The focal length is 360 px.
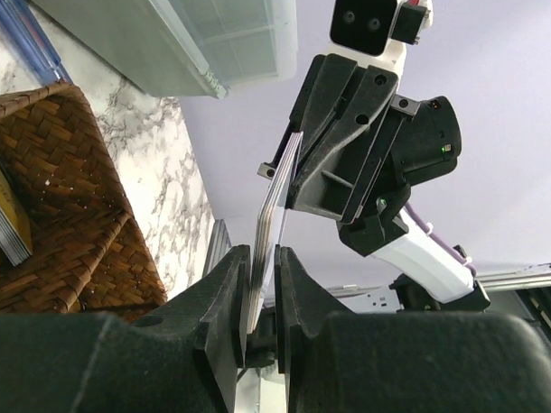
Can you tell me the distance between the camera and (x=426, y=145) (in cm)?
29.8

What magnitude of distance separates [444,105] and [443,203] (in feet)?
1.905

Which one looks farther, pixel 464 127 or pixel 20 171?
pixel 464 127

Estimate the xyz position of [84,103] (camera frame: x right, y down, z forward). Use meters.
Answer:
(-0.115, -0.062, 0.212)

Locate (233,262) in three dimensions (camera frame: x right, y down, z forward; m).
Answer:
(-0.014, 0.019, 0.122)

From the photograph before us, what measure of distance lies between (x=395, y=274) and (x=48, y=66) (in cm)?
89.9

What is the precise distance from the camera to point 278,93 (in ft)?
2.197

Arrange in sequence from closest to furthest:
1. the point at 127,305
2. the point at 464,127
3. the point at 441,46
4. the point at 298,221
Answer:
the point at 127,305 < the point at 441,46 < the point at 464,127 < the point at 298,221

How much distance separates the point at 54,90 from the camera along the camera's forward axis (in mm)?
186

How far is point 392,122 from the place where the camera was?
246mm

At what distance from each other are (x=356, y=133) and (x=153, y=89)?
14.14 inches

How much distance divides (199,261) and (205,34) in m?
0.418

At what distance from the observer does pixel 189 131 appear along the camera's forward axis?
2.330 ft

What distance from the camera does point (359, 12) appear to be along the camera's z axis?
23.6cm

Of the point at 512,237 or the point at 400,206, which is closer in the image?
the point at 400,206

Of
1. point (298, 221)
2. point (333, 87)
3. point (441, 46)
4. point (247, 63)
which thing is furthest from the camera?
point (298, 221)

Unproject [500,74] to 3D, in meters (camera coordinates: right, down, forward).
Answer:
(0.410, -0.241, 0.636)

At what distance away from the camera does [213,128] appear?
71.1 centimetres

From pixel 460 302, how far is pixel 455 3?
0.475 metres

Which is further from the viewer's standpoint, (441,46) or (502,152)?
(502,152)

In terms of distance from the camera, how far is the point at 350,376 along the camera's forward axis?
3.2 cm

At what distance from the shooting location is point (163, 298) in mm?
296

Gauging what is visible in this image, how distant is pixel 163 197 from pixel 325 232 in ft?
1.501
